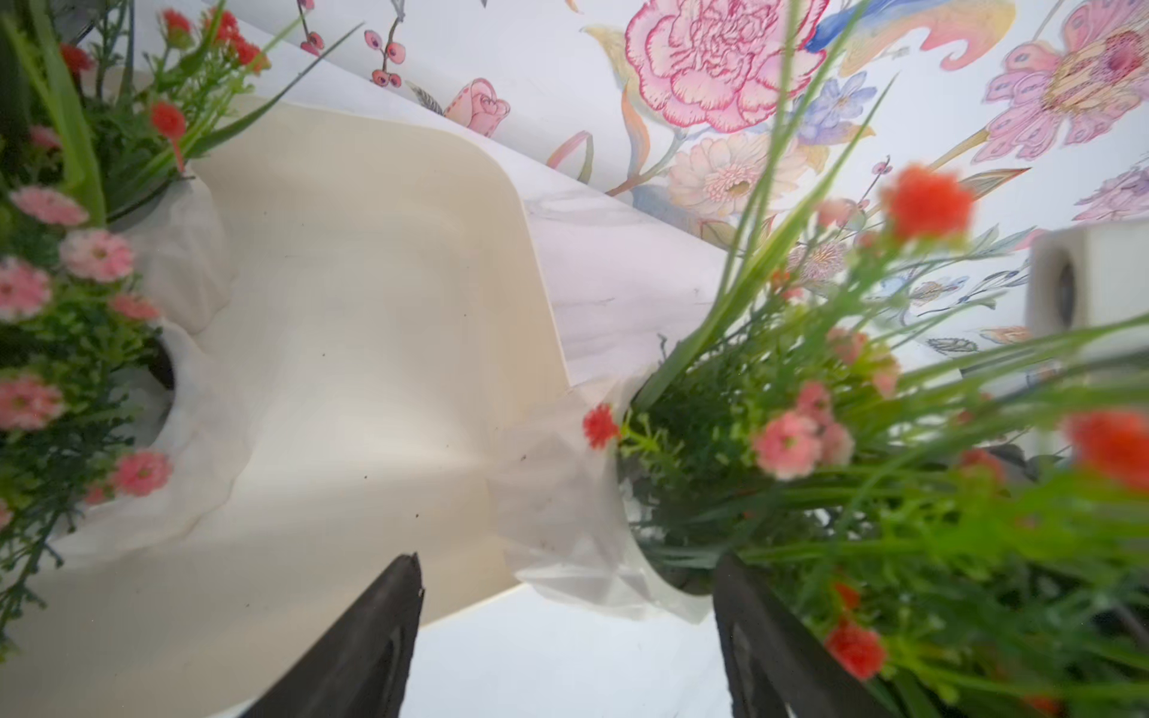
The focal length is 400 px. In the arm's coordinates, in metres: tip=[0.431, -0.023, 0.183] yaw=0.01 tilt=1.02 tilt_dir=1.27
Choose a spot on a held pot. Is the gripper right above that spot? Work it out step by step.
Held pot: pixel (573, 527)
Spot straight below the gripper: (435, 575)
Offset right in the picture ≈ 0.017 m
Offset up in the picture ≈ 0.014 m
Picture right, in the arm's axes = (cos(yaw), sin(yaw)) = (cos(0.01), sin(0.01)) = (1.000, 0.010)
Picture up, in the arm's axes = (-sin(yaw), cos(yaw)) = (-0.010, 1.000)
Move = offset right * picture right + offset up * picture up = 0.017 * (1.000, 0.010) + 0.014 * (-0.010, 1.000) = (0.017, 0.014) m
New position = tip + move = (0.431, -0.023) + (0.017, 0.014) = (0.448, -0.009) m
Distance to move = sqrt(0.017^2 + 0.014^2) = 0.022 m
Lined up (within 0.02 m)? 0.022 >= 0.02, so no
